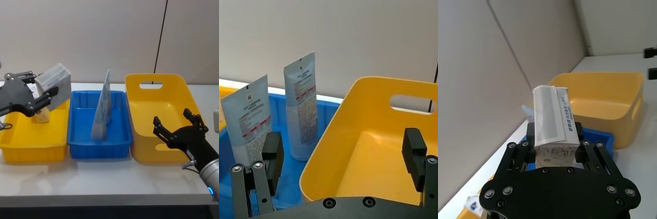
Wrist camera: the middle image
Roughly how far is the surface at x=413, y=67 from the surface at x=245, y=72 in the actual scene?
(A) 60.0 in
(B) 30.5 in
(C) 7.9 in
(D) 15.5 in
(D) 15.5 in
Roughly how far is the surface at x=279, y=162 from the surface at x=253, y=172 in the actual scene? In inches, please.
0.7 in
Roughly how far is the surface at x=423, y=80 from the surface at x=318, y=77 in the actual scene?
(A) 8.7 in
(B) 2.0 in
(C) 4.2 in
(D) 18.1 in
(A) 8.7 in
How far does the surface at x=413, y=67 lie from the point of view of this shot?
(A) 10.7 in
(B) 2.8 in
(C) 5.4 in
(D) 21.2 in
(D) 21.2 in
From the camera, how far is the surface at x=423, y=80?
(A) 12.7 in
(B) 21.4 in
(B) 21.4 in
